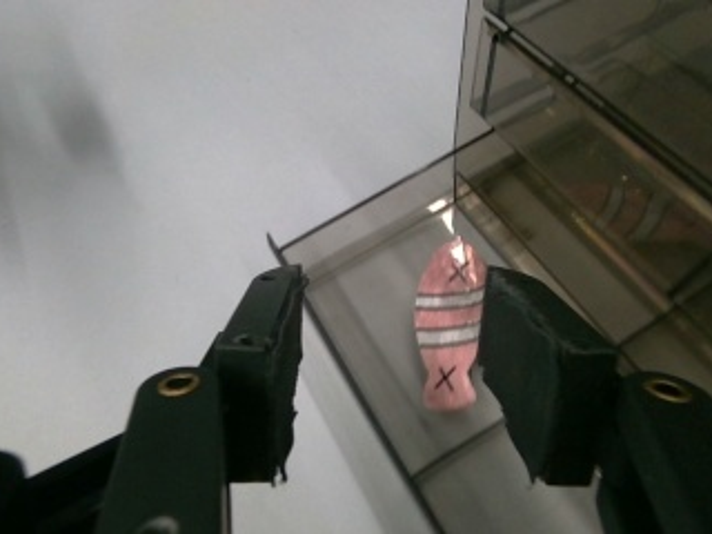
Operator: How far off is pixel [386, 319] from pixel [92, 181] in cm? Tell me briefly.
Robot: Looks like 14.6 cm.
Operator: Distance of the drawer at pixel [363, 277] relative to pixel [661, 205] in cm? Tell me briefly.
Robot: About 9.0 cm apart.
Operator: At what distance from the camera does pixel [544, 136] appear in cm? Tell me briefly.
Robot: Close to 12.9 cm.
